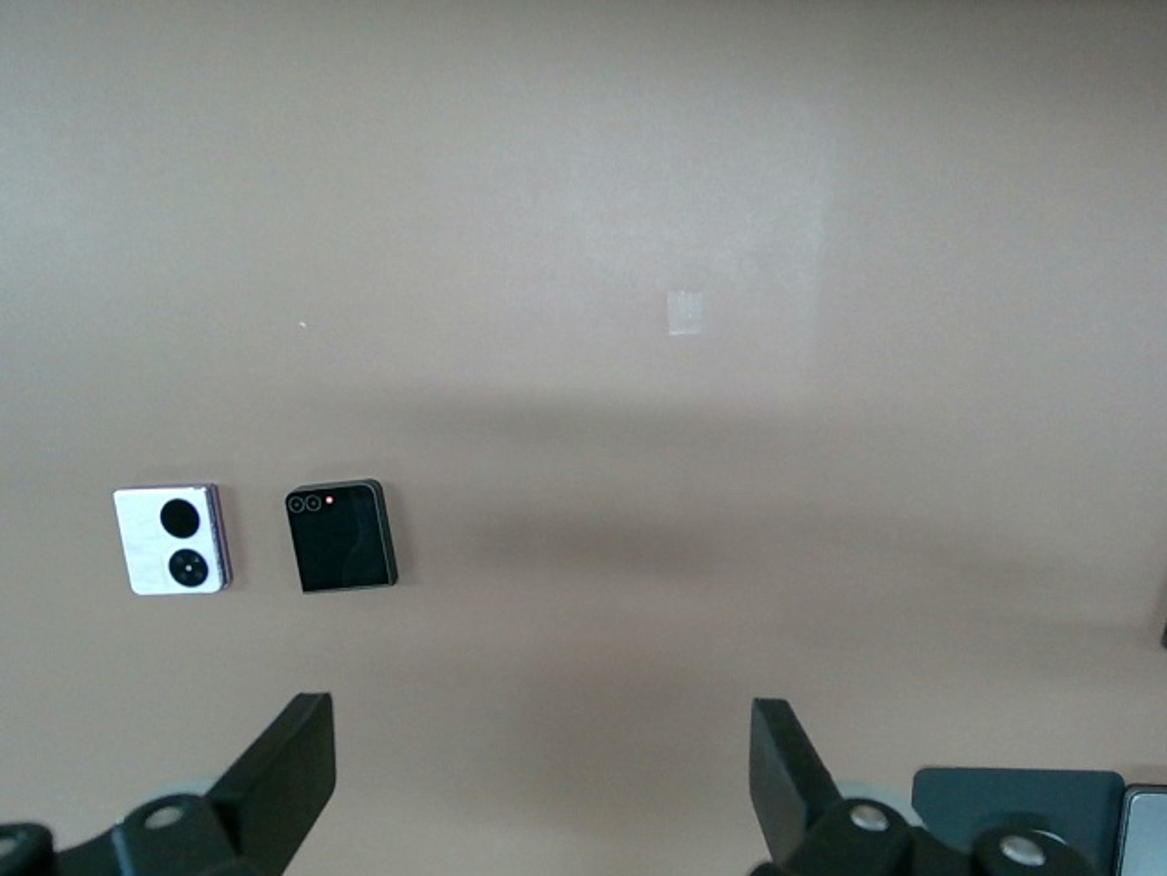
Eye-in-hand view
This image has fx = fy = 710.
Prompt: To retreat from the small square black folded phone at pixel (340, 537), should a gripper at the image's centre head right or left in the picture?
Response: right

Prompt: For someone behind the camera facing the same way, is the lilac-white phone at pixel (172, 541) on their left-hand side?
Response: yes

